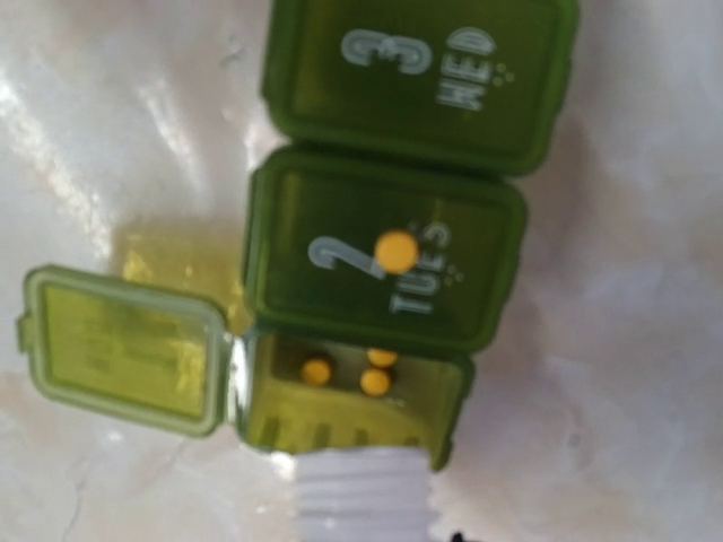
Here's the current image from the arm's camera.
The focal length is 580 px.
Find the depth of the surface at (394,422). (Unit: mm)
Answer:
101 mm
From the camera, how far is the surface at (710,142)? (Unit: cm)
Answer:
10.2 cm
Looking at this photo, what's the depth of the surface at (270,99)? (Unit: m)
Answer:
0.081 m
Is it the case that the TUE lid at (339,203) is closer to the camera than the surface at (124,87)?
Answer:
yep
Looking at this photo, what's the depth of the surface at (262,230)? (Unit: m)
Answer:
0.086 m
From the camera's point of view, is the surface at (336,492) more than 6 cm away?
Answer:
yep
